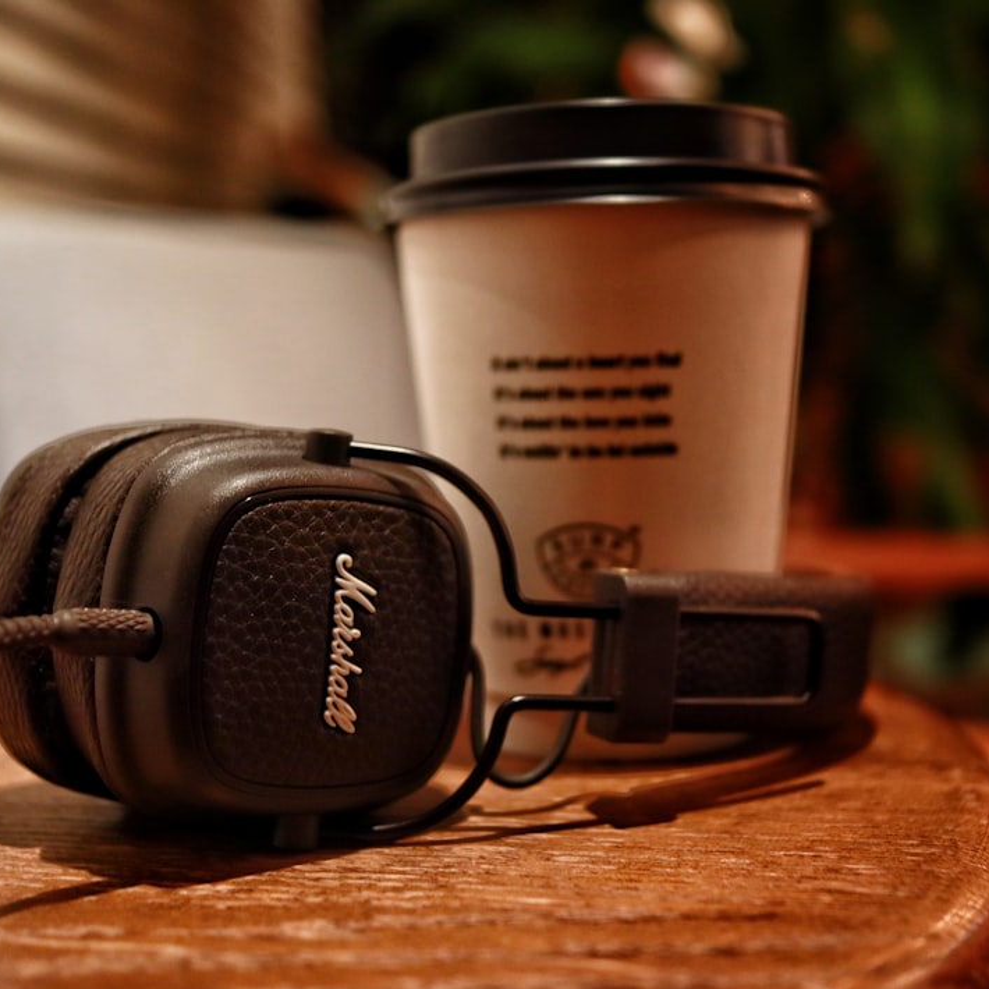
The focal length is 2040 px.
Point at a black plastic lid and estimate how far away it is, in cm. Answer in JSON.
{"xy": [602, 158], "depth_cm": 40.4}
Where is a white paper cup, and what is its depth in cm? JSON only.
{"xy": [605, 346], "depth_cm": 41.1}
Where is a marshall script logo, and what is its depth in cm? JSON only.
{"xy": [344, 642], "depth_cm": 36.4}
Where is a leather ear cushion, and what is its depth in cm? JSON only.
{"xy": [32, 592], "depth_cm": 37.2}
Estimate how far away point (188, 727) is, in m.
0.35
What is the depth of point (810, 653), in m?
0.42
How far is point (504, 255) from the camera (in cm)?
41.2
